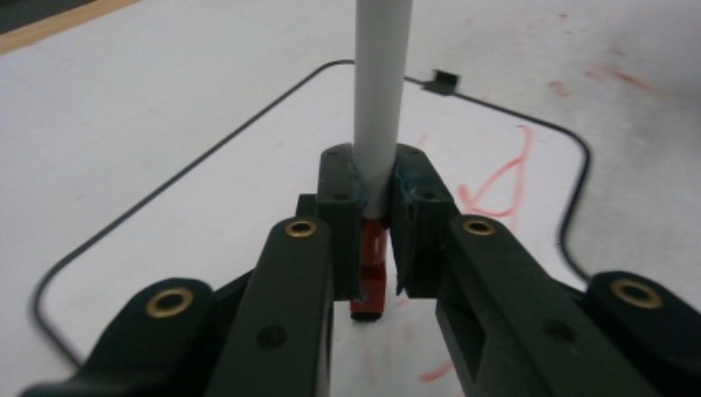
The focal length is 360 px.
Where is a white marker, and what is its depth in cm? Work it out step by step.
Pixel: (381, 78)
Edges: (355, 107), (398, 110)
Size in pixels = sqrt((398 - 355)**2 + (110 - 107)**2) = 43 px
Real size ~ 1.1 cm
Distance from the camera = focal length * real size / size in pixels = 360 * 1.1 / 43 = 9.2 cm
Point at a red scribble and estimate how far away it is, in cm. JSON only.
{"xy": [427, 376], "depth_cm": 11.2}
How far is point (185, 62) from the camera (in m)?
0.249
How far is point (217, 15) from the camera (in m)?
0.296
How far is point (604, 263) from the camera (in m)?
0.138
